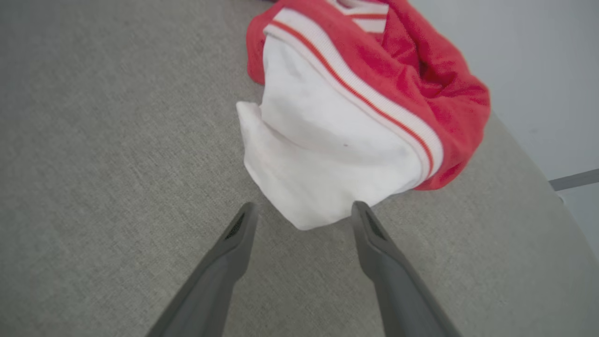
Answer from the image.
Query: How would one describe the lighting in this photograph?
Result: Soft, even and somewhat dim.
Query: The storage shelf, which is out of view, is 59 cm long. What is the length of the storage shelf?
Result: The storage shelf is 59 cm long.
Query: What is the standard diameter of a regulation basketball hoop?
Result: A regulation basketball hoop has an inner diameter of 18 inches, or about 46 centimetres.
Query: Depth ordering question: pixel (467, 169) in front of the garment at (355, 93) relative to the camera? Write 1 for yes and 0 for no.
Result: 0
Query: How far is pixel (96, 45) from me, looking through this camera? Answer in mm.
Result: 141 mm
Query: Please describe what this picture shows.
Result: The picture shows a bunched red and white piece of fabric with striped trim lying on a grey surface, with two dark gripper fingers in the foreground.
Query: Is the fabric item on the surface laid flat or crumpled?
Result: The fabric item is crumpled.
